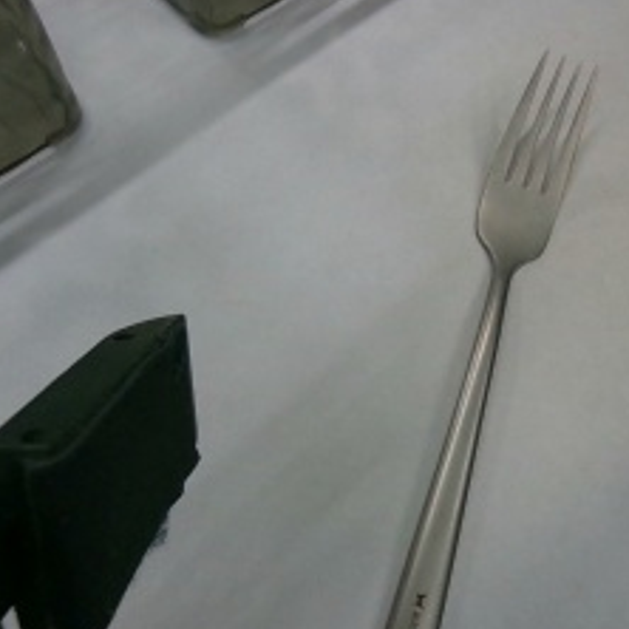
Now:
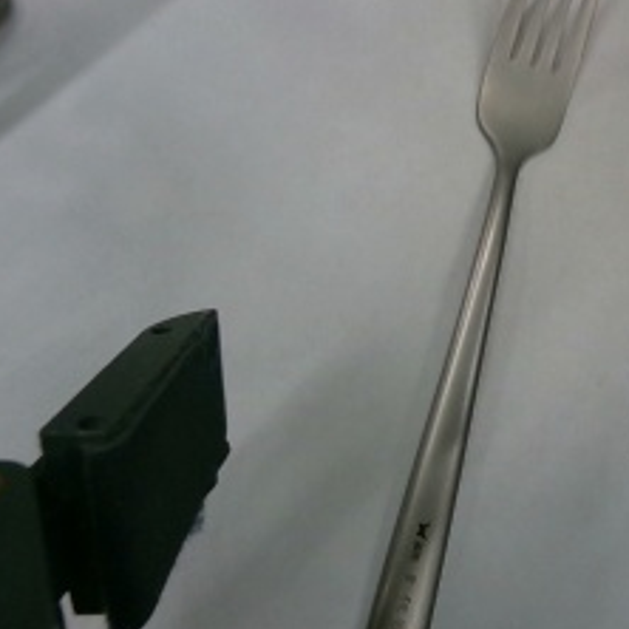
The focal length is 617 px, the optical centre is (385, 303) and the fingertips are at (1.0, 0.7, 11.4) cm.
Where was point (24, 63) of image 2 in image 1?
[87, 167]
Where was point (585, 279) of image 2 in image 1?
[570, 374]
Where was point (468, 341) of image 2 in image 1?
[465, 426]
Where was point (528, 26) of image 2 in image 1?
[521, 154]
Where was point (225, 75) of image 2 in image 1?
[259, 183]
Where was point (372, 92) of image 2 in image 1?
[385, 204]
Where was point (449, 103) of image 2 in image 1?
[452, 217]
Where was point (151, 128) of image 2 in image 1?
[193, 225]
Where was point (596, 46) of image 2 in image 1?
[578, 174]
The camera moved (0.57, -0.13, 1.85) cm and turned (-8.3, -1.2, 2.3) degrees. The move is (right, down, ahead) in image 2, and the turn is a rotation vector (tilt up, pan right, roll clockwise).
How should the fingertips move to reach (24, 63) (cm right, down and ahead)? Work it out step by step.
Match in image 1: (87, 167)
Lens distortion: small
Corrected for the turn = (87, 167) rotated by (8.3, 1.2, -2.3) degrees = (83, 84)
Shift in x = 83 - 24 = 59 px
Pixels from centre = 83 - 385 = -302 px
Depth = (focal length * move right - pixels from centre * move ahead) / shift = (617 * 0.57 - (-302) * 1.85) / 59 = (351.69 - (-558.7)) / 59 = 910.39 / 59 = 15.4 cm
Right of the camera = (x - centre x) * depth / focal length = (24 - 385) * 15.4 / 617 = -9.0 cm
Down from the camera = (y - centre y) * depth / focal length = (63 - 303) * 15.4 / 617 = -6.0 cm
From the fingertips = (right, down, depth) - fingertips = (-9.0, -6.0, 15.4) - (1.0, 0.7, 11.4) = (-10.0, -6.7, 4.0) cm
If I closed now, would that point be between the fingertips? no
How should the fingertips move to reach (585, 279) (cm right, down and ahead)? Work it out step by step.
Match in image 1: (570, 374)
Lens distortion: small
Corrected for the turn = (570, 374) rotated by (8.3, 1.2, -2.3) degrees = (584, 277)
Shift in y = 277 - 279 = -2 px, too small to triangulate
Estimated depth ~ 15.4 cm
Right of the camera = (x - centre x) * depth / focal length = (585 - 385) * 15.4 / 617 = 5.0 cm
Down from the camera = (y - centre y) * depth / focal length = (279 - 303) * 15.4 / 617 = -0.6 cm
From the fingertips = (right, down, depth) - fingertips = (5.0, -0.6, 15.4) - (1.0, 0.7, 11.4) = (4.0, -1.3, 4.0) cm
If I closed now, would that point be between the fingertips? no
